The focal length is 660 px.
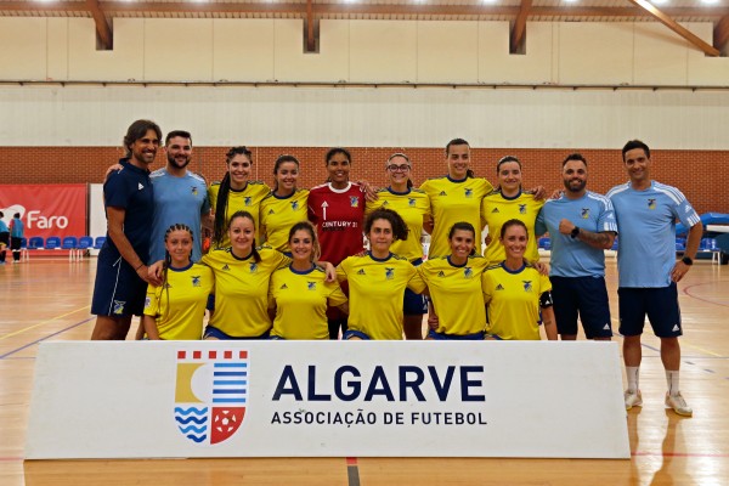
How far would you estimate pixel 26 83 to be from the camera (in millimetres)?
21641

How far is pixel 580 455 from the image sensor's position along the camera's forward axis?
3482 millimetres

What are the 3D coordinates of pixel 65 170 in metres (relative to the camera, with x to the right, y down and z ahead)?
(-10.18, -2.46, 22.34)

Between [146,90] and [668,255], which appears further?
[146,90]

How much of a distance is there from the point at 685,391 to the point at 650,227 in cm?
152

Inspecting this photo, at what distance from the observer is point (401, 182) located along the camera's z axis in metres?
5.01

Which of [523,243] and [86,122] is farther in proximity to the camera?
[86,122]

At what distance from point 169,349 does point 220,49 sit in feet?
64.8

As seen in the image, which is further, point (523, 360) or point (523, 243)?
point (523, 243)

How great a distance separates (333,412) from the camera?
3.51 meters

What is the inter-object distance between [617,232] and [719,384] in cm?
186

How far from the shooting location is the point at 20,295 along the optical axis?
11891 millimetres

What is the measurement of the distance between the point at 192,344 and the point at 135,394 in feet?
1.26

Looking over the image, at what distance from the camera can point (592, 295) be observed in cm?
470

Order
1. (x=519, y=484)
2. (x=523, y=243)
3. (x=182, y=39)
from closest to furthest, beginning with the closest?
(x=519, y=484) < (x=523, y=243) < (x=182, y=39)

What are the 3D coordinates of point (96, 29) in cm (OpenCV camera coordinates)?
(-871, -693, 2136)

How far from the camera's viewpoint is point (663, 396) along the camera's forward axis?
17.0ft

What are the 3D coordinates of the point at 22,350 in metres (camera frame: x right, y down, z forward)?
(-3.56, 1.12, 6.83)

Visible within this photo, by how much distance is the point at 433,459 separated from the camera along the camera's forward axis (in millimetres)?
3496

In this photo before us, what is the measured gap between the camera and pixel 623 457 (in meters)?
3.52

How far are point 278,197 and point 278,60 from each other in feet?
58.8

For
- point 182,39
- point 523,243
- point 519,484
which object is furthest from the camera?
point 182,39

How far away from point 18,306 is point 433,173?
1465 centimetres
